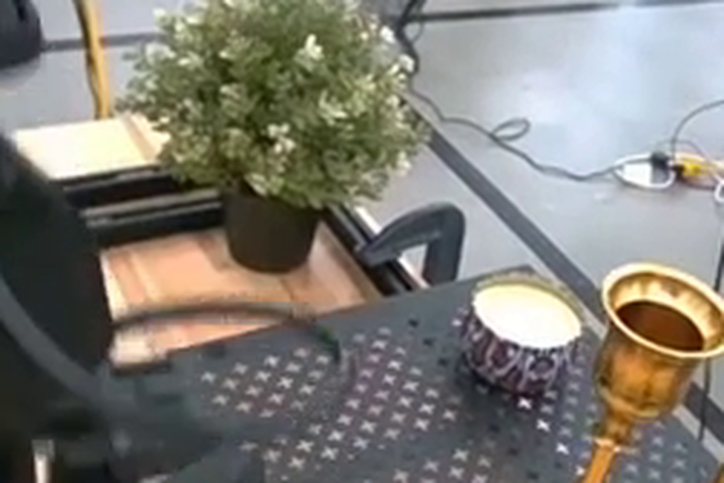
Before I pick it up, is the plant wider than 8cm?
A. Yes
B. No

A. Yes

